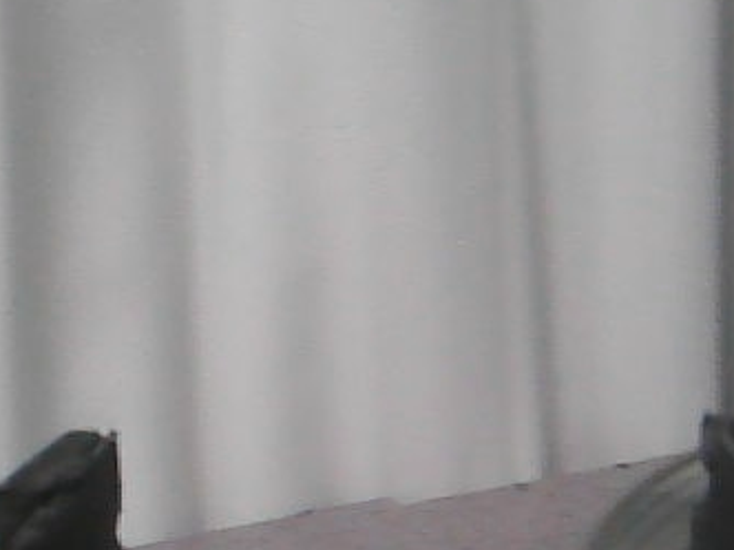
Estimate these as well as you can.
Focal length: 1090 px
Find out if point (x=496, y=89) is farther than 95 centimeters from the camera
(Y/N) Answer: N
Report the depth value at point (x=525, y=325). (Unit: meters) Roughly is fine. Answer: 0.62 meters
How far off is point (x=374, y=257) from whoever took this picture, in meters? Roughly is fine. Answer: 0.59 meters
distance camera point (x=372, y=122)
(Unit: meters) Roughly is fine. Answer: 0.58 meters
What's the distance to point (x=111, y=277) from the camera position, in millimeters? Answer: 581 millimeters
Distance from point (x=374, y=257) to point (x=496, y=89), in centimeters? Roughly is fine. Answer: 11 centimeters
